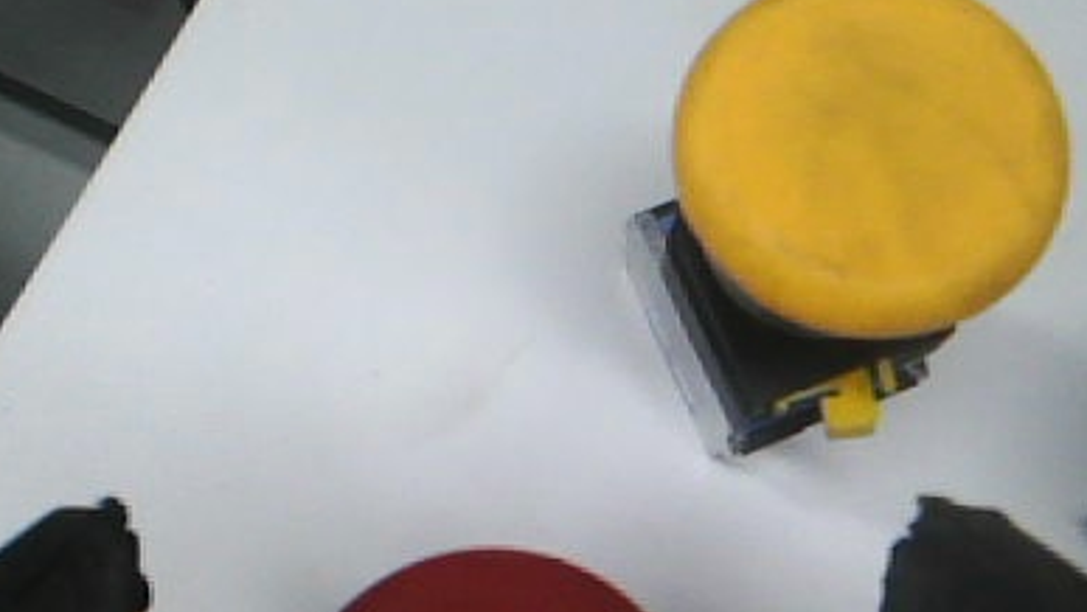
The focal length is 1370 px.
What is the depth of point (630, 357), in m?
0.20
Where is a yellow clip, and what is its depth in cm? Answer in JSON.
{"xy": [846, 411], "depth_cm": 16.5}
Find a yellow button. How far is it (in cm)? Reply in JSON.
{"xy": [872, 144], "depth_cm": 13.3}
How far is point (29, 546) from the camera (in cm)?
10.6
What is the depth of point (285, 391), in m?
0.20
